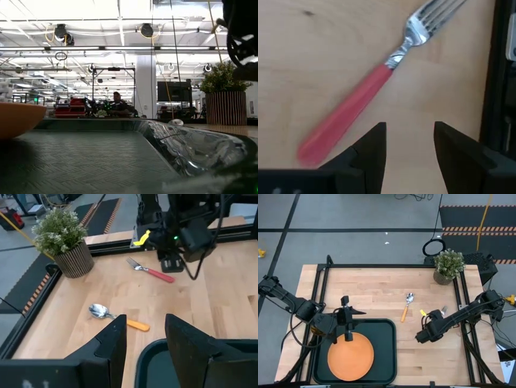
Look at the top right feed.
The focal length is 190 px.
[INFO] the fork located at (377, 82) distance from lens: 16.0cm
[INFO] nearest pick (the surface at (395, 115), the surface at (455, 74)): The surface at (395, 115)
[INFO] closer one (the surface at (304, 145), the surface at (440, 151)): The surface at (440, 151)
